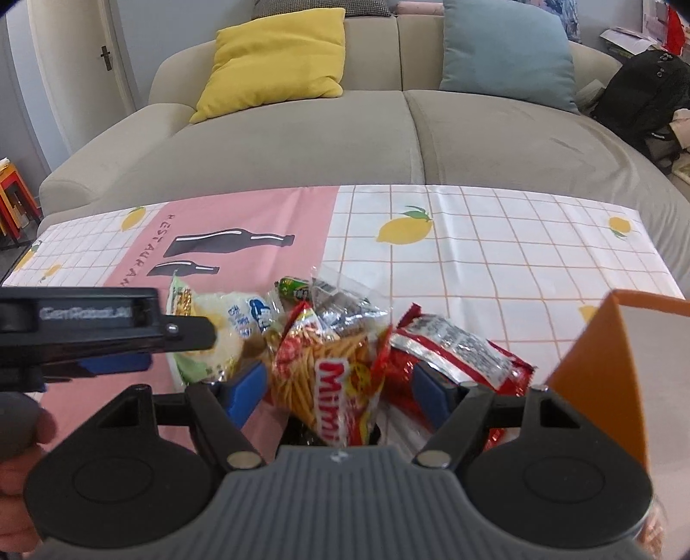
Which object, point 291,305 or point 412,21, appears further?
point 412,21

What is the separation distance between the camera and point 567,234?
0.324 m

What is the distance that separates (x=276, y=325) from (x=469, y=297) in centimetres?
16.8

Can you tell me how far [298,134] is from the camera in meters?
0.572

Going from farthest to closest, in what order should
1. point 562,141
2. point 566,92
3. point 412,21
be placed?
point 412,21
point 566,92
point 562,141

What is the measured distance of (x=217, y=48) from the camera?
799 mm

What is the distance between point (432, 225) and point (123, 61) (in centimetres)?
311.8

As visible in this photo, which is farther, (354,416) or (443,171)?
(443,171)

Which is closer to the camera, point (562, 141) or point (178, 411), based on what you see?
point (178, 411)

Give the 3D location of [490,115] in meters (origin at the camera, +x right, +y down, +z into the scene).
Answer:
(0.338, -0.392, 0.592)

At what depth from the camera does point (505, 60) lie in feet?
2.187

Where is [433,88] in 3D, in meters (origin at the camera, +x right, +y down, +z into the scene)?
(0.297, -0.641, 0.855)

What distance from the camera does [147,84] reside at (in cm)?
110.5

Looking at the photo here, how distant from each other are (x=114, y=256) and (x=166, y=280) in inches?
5.79

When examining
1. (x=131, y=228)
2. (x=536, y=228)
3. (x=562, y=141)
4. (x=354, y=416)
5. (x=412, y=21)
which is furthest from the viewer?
(x=412, y=21)

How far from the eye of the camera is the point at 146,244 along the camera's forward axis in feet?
1.294

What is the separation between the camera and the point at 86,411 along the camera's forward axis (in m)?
0.221

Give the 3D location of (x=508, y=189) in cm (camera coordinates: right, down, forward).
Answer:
(24.5, -14.7, 40.9)

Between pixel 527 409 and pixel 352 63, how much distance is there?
42.48 inches

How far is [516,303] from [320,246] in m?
0.207

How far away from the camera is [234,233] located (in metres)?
0.378

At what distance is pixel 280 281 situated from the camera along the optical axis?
0.287 m

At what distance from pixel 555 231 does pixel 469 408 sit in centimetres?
35.9
